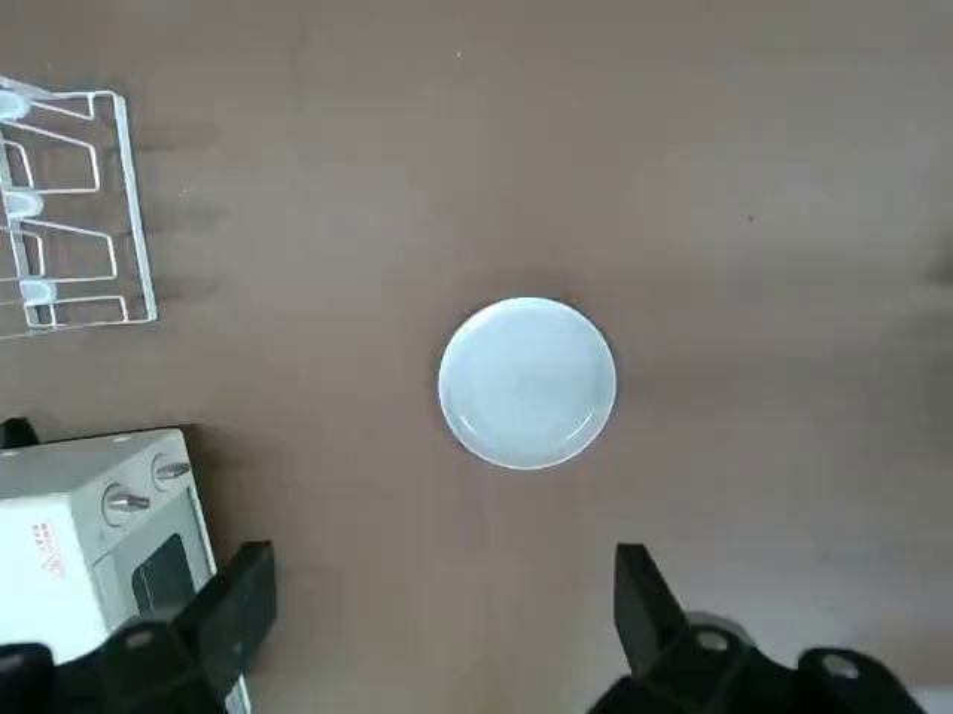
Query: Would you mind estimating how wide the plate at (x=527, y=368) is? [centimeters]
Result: About 18.7 cm.
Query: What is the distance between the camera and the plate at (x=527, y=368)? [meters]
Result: Close to 0.617 m.
